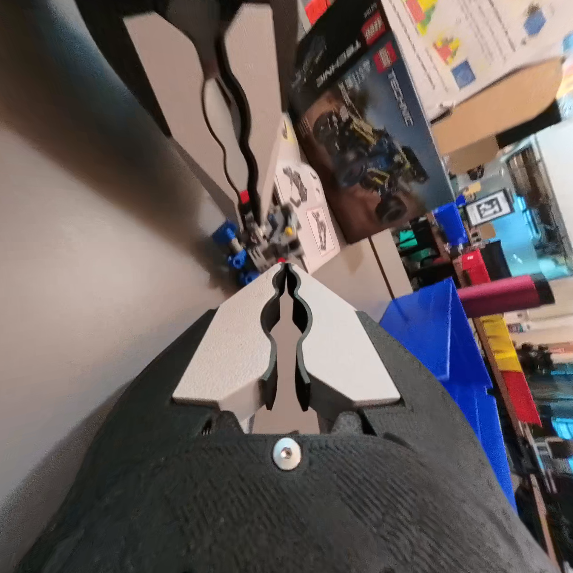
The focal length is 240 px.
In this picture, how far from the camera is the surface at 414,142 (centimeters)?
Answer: 28.0 cm
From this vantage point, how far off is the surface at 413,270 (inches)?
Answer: 76.2 in
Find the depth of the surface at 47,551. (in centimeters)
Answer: 4.1 cm
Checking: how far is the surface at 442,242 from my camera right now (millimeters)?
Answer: 1444 mm
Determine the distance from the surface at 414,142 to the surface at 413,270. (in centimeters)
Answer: 187.1 cm
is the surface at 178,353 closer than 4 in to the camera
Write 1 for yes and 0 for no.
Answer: 1
